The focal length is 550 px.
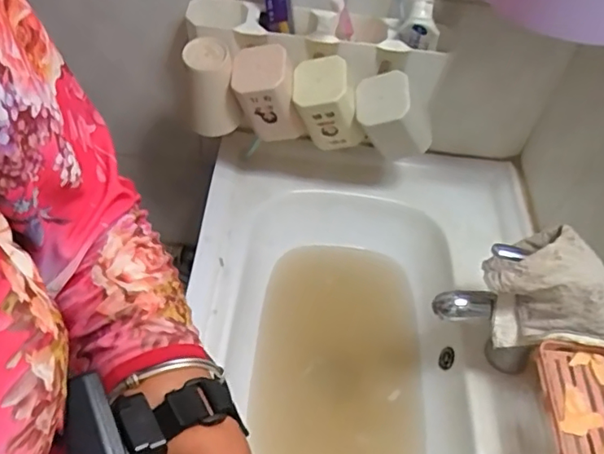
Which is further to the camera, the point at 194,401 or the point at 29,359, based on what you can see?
the point at 194,401

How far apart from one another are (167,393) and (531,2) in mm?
507

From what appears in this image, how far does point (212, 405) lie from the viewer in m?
0.28

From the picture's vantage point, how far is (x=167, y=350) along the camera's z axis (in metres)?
0.30

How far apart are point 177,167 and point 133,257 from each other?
0.59 metres

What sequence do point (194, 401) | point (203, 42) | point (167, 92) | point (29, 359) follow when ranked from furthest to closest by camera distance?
point (167, 92) → point (203, 42) → point (194, 401) → point (29, 359)

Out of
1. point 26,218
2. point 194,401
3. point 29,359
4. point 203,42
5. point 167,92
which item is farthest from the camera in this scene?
point 167,92

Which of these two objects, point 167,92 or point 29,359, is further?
point 167,92

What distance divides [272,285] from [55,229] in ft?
1.65

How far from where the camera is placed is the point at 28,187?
0.25 meters

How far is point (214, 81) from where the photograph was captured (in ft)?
2.06

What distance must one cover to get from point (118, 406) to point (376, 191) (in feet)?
2.01

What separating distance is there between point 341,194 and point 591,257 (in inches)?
14.50

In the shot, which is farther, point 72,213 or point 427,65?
point 427,65

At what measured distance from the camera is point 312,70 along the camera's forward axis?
64.9cm

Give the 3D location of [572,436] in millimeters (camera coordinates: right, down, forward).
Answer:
(244, 189, 499)

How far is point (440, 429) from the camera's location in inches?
26.01

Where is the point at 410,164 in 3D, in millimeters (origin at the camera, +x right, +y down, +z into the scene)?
(170, -98, 869)

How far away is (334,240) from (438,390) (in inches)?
10.12

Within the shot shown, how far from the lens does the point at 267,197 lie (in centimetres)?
81.2

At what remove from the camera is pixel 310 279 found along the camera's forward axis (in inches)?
31.14

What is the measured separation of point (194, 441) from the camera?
0.27 metres

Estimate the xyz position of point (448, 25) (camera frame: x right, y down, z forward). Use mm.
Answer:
(177, -242, 673)
